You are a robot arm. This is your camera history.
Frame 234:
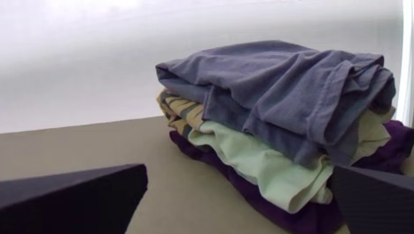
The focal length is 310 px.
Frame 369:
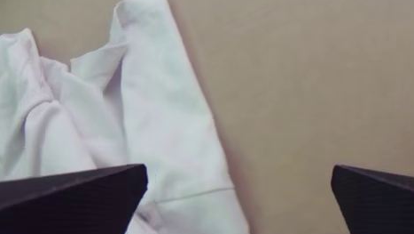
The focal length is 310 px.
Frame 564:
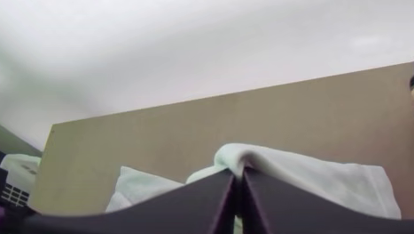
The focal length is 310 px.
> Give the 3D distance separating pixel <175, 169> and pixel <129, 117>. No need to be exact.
roughly 19 cm
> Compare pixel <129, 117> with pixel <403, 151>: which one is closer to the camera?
pixel <403, 151>
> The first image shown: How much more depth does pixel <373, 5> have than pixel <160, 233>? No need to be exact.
roughly 31 cm
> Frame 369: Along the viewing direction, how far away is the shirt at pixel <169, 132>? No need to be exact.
roughly 25 cm
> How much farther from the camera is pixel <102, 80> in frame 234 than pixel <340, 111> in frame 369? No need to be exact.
39 cm
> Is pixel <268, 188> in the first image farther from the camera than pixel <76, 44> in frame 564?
nope
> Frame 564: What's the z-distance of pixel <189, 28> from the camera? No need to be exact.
roughly 48 cm
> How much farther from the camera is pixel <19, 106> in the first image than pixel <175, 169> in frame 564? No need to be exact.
12 cm
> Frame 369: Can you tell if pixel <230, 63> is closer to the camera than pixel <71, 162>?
nope
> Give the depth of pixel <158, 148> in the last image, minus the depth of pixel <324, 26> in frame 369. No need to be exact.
30 cm
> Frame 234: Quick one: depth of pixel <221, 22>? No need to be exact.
roughly 60 cm
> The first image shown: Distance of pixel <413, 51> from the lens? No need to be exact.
roughly 62 cm
